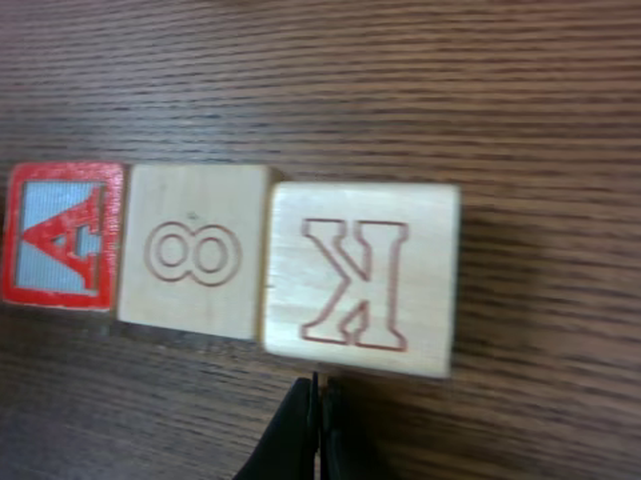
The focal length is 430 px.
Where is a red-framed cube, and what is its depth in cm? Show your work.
Pixel: (63, 207)
Edges: (56, 306), (67, 163)
Span in pixels = sqrt((67 - 56)^2 + (306 - 163)^2) = 143 px
True span ≈ 2.9 cm
Distance from the camera = focal length * true span / span in pixels = 430 * 2.9 / 143 = 8.7 cm
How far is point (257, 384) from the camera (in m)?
0.10
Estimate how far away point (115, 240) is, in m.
0.08
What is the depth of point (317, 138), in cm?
10.3
